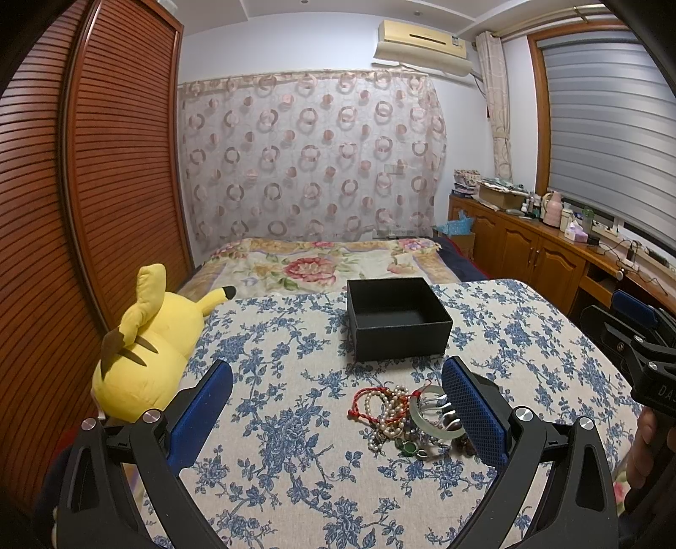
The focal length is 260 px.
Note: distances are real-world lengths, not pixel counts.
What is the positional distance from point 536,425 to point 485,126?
2.76 metres

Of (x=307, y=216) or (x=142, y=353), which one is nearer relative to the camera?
(x=142, y=353)

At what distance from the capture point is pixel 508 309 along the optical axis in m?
0.42

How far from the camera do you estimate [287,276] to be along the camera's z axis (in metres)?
1.17

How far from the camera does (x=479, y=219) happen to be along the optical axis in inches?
70.67

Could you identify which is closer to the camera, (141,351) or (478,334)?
(478,334)

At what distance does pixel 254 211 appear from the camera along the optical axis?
2067 mm

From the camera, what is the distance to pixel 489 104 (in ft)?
5.17

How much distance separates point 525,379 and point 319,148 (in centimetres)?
209.4

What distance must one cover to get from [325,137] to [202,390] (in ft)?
7.15

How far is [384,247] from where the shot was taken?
1.50m

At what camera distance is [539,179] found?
1.43m

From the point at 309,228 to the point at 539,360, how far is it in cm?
207.5

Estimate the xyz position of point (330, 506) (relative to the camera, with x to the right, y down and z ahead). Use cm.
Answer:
(-0.6, 19.0, 16.5)

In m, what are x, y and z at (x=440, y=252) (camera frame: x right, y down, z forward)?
(0.591, -0.199, 1.412)

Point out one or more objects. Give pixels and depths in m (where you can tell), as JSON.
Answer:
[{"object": "empty black open box", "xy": [397, 319]}, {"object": "pale green bangle", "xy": [427, 416]}, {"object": "yellow plush toy", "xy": [144, 351], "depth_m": 0.445}]

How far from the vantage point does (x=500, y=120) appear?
155.2cm

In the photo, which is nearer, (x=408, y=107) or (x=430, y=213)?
(x=408, y=107)
